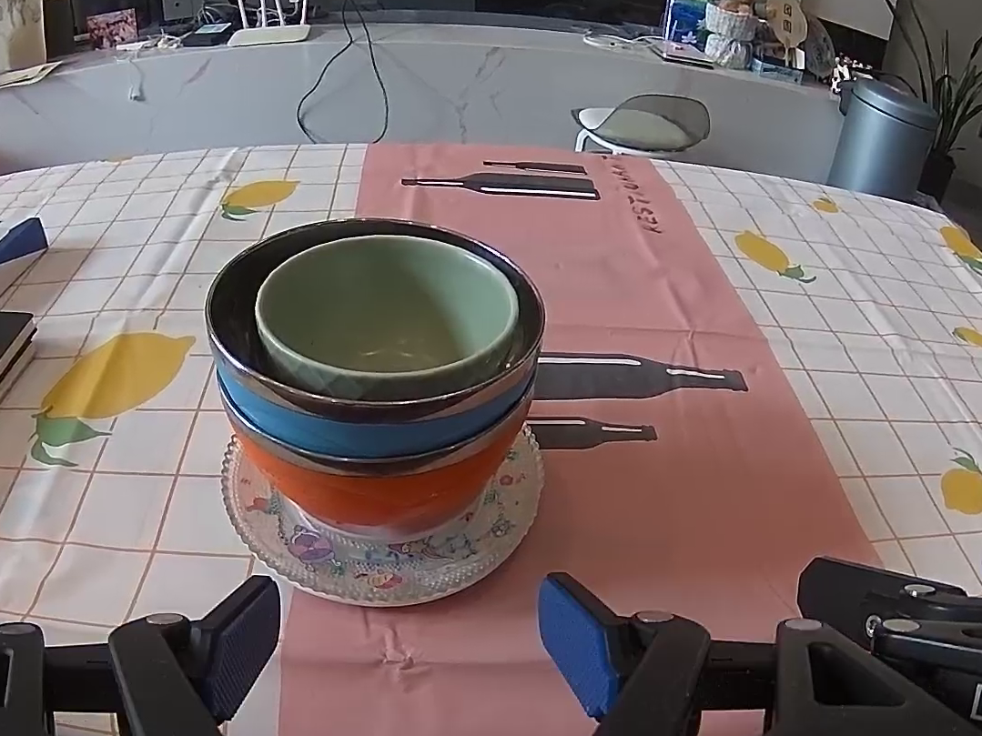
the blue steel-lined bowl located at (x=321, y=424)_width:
11.5 cm
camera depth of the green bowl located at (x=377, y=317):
27.9 cm
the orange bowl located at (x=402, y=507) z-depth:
24.3 cm
